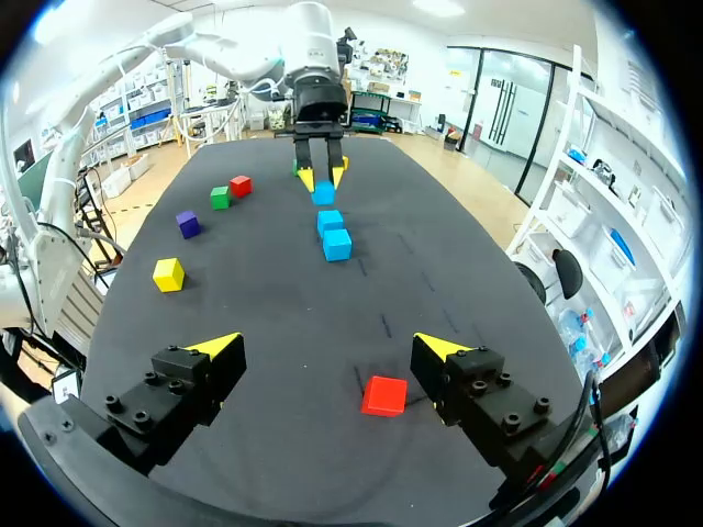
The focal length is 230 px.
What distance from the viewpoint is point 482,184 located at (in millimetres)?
2635

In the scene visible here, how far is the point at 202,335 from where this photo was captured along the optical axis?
20.8 centimetres

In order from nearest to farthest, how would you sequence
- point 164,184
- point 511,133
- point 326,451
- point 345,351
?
point 326,451 → point 345,351 → point 164,184 → point 511,133

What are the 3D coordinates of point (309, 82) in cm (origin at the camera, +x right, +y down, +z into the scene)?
(-4.2, -26.9, 28.5)

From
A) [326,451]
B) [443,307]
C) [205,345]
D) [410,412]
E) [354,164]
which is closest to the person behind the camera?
[205,345]

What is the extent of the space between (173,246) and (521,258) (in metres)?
1.761

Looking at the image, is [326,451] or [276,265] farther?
[276,265]

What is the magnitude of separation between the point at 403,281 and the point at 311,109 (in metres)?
0.264

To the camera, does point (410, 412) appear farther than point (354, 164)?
No

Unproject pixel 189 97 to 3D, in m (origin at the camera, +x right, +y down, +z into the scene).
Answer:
(-2.562, -2.775, 2.708)

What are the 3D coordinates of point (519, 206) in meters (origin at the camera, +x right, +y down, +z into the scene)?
(2.466, -0.666, 2.372)

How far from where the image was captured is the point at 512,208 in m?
2.294

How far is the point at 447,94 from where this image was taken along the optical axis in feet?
11.633

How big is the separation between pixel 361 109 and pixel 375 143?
11.600ft

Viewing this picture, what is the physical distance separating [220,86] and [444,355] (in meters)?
2.397

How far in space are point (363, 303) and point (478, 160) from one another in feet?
14.393

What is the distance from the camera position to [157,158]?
2554 mm

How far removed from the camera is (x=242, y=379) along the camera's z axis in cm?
18.3

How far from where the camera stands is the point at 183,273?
0.256m

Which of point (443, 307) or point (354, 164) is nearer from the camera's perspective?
point (443, 307)

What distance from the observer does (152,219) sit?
340mm

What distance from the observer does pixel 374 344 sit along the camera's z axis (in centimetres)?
22.6

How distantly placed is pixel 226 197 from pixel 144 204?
2.203 m
